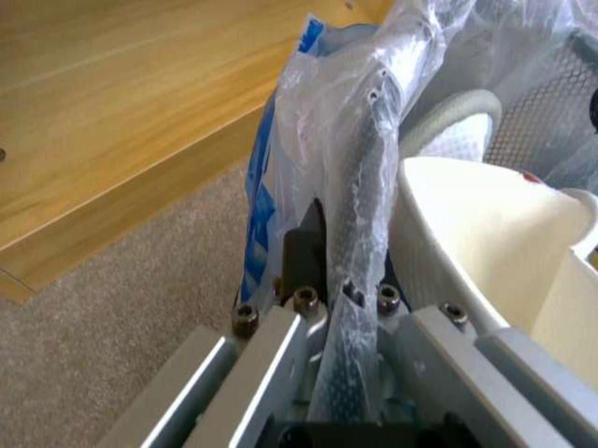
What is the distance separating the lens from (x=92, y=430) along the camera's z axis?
297 millimetres

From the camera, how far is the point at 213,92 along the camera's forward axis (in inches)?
15.37

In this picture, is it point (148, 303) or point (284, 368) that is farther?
point (148, 303)

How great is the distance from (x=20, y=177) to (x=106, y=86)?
0.378 feet

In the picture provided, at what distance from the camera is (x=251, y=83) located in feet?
1.368

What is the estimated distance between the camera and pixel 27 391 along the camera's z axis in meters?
0.294

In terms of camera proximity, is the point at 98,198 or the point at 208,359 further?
the point at 98,198

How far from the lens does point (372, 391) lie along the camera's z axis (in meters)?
0.089

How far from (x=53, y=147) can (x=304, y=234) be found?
0.311m

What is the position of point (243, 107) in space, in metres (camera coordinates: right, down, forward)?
(-0.070, -0.116, 0.397)

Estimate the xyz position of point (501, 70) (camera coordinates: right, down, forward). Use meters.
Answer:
(0.103, -0.059, 0.151)

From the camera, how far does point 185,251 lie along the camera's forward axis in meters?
0.384

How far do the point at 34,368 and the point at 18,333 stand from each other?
33 millimetres

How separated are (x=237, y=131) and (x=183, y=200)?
98mm

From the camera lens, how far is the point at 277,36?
0.469 meters

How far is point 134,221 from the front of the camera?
1.175ft

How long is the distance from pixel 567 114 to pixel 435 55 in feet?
0.333

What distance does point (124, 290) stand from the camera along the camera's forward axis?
34.7 cm

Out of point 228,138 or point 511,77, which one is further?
point 228,138

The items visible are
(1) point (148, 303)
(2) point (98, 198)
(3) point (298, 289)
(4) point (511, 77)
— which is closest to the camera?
(3) point (298, 289)

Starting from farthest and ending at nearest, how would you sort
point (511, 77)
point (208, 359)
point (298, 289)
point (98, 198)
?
point (98, 198) > point (511, 77) > point (298, 289) > point (208, 359)

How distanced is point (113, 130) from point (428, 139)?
0.322m

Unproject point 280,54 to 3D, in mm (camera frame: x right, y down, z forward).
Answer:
(-25, -192, 453)
